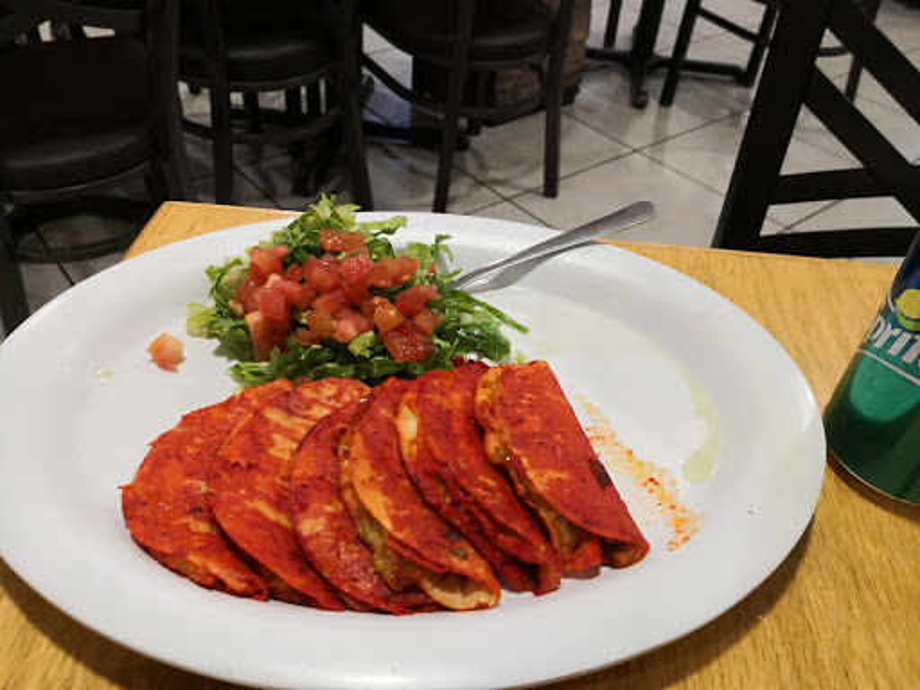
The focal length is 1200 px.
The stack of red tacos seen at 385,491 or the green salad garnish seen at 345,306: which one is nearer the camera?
The nearer one is the stack of red tacos.
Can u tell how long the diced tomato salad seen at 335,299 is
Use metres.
Maybe 0.093 metres.
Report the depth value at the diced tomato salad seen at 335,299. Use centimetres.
I'd estimate 54.3 centimetres.
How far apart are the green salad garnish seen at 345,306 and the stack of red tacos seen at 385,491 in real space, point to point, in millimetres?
That's roughly 143 millimetres.
